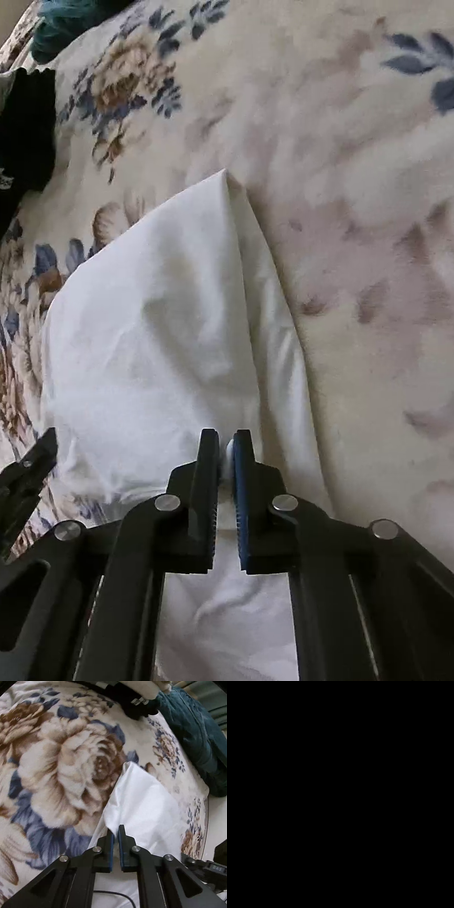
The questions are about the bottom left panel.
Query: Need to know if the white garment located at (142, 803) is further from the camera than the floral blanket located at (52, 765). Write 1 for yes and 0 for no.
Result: 1
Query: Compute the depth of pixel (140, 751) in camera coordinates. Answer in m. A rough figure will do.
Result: ~0.23 m
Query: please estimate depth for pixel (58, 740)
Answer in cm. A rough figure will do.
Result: ~14 cm
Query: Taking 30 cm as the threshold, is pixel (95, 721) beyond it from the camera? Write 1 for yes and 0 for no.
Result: 0
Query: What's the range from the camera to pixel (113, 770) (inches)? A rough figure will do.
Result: ~7 in
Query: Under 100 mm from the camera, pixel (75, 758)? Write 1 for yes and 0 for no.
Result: 0
